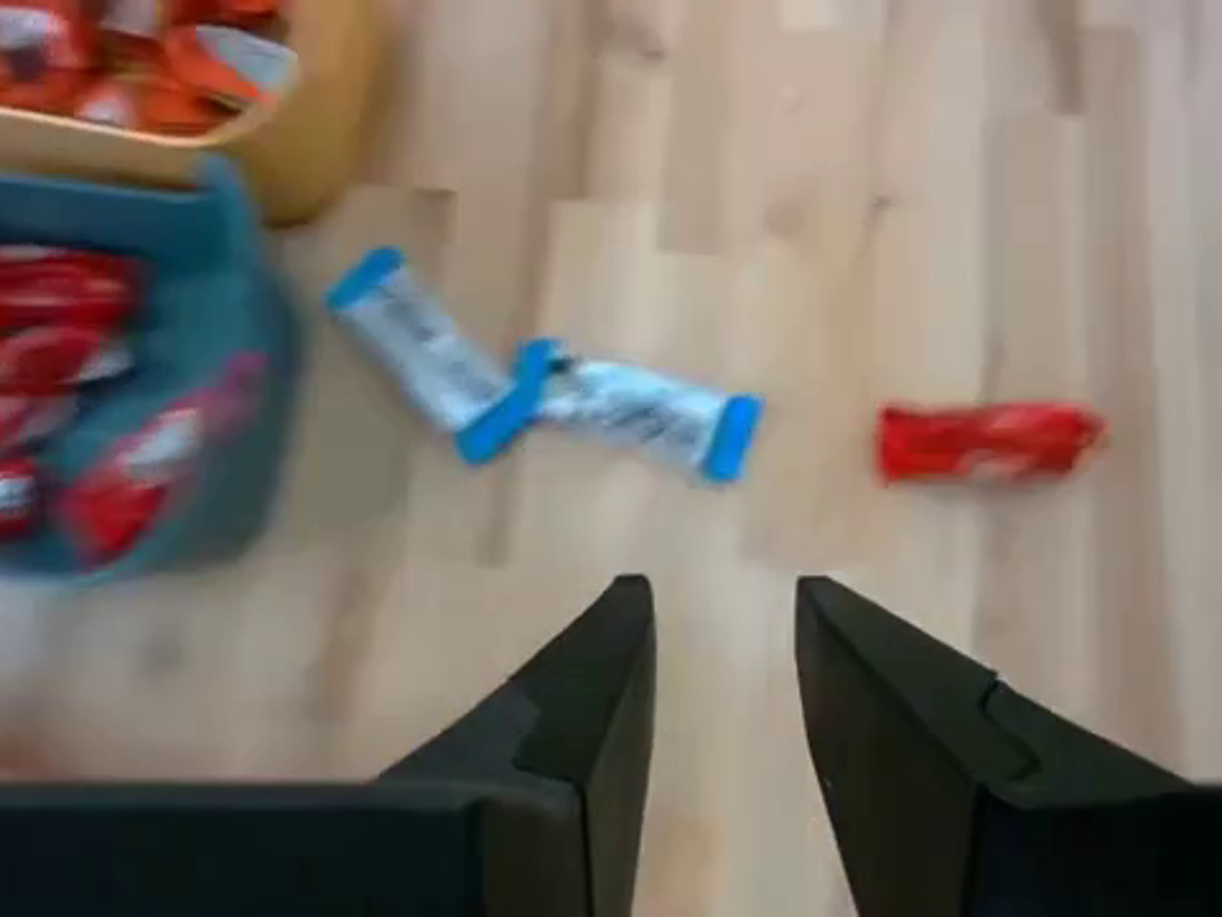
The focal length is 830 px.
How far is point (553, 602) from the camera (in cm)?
31.1
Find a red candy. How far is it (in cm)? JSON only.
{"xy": [1004, 441], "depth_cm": 30.2}
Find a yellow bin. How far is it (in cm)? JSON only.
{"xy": [291, 138], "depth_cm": 29.0}
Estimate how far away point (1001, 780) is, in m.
0.058
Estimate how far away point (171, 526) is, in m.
0.239
